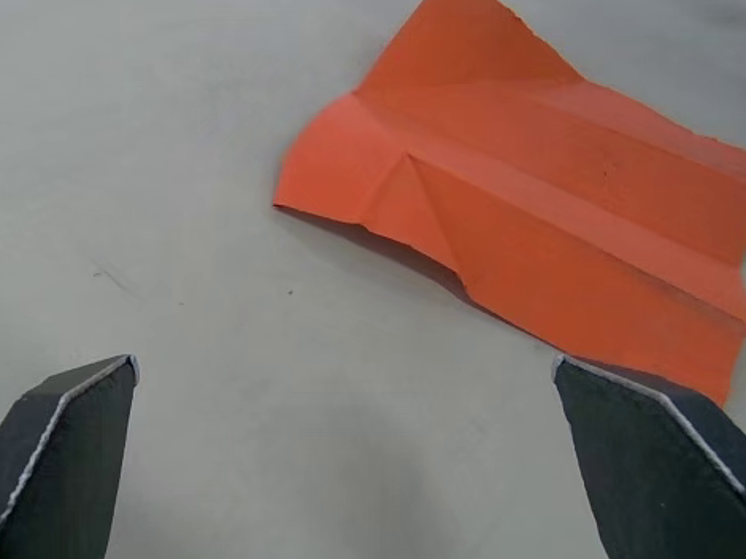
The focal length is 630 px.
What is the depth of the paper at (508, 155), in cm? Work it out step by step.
Actual span ≈ 13.7 cm
Endpoints: (363, 81), (738, 272)
Apparent span = √((738 - 363)² + (272 - 81)²) = 421 px
Distance = focal length · actual span / apparent span = 630 · 13.7 / 421 = 20.5 cm
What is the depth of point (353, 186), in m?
0.181
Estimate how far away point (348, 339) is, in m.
0.166
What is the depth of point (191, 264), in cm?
17.4
